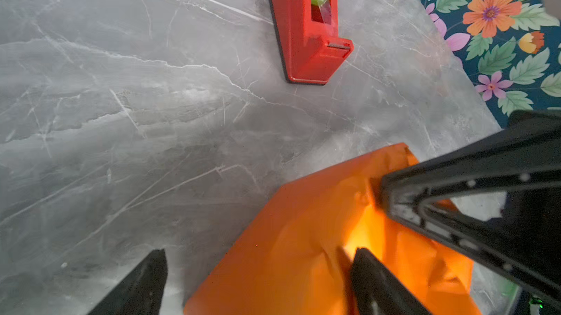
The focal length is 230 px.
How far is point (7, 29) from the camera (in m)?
0.19
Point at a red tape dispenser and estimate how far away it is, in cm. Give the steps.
Position in the image: (313, 20)
Endpoints: (272, 19), (336, 5)
Size in the image = sqrt((336 - 272)**2 + (19 - 5)**2) = 66 px
Real size ~ 7.9 cm
Distance = focal length * real size / size in the image = 230 * 7.9 / 66 = 27.5 cm
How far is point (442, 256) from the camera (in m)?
0.11
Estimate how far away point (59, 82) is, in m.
0.19
